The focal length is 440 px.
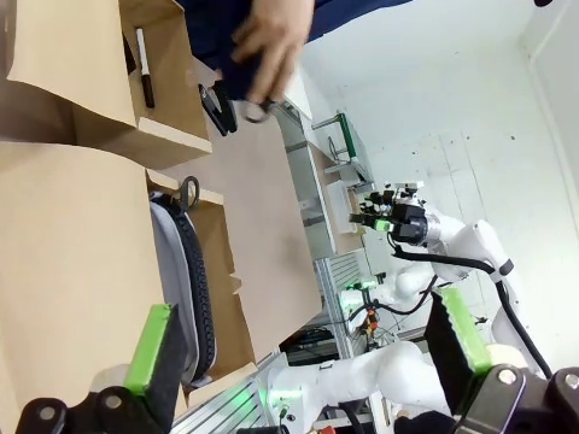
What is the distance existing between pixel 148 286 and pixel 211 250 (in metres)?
0.216

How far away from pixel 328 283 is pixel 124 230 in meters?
1.782

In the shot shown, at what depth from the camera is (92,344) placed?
0.299 meters

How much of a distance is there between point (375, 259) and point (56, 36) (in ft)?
10.459

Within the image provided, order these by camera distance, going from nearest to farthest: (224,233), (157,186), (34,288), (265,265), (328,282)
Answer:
(34,288), (157,186), (224,233), (265,265), (328,282)

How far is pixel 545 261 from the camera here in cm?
319.9

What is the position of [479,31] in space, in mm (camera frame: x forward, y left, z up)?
(3265, -1633, 1562)

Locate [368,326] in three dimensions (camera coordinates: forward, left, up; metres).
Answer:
(2.391, -0.444, -0.617)

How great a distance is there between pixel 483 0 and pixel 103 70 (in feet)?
11.154

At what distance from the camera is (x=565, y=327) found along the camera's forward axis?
308.8cm

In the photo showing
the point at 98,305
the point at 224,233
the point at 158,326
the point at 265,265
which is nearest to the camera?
the point at 158,326

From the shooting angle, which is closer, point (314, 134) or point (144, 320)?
point (144, 320)

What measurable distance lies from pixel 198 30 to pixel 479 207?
320.6cm

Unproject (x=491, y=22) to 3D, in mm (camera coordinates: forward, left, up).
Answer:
(3144, -1705, 1611)

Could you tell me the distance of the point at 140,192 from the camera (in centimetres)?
40.5

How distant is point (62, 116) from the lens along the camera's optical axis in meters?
0.432

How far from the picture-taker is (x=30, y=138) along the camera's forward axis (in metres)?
0.383

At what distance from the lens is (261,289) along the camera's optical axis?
85.2cm

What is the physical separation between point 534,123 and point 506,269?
3090 millimetres

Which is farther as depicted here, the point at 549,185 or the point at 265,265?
the point at 549,185

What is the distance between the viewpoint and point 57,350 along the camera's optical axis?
268 mm

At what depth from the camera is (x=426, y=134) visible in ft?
11.936

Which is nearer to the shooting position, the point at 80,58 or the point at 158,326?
the point at 158,326
